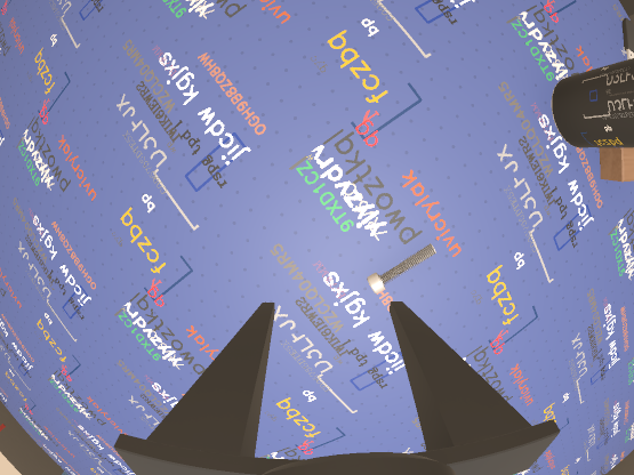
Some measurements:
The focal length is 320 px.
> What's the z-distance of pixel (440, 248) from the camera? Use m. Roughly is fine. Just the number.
0.20
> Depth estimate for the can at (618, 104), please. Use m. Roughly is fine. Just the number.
0.10
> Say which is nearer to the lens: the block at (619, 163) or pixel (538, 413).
block at (619, 163)
